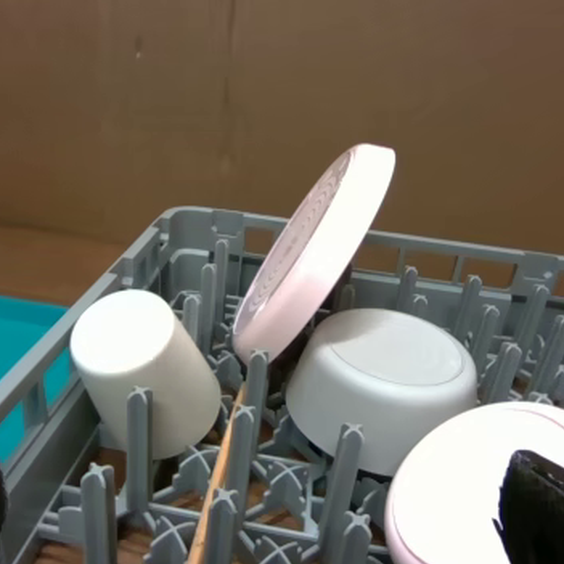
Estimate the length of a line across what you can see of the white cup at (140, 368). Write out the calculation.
Actual span ≈ 10.0 cm
Edges: (100, 299), (187, 447)
Span in pixels = √((187 − 100)² + (447 − 299)²) = 172 px
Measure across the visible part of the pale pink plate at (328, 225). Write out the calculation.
Actual span ≈ 15.9 cm
Edges: (243, 360), (379, 146)
Span in pixels = √((379 − 243)² + (360 − 146)²) = 254 px
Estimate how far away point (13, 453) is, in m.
0.245
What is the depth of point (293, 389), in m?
0.316
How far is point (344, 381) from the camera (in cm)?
28.4
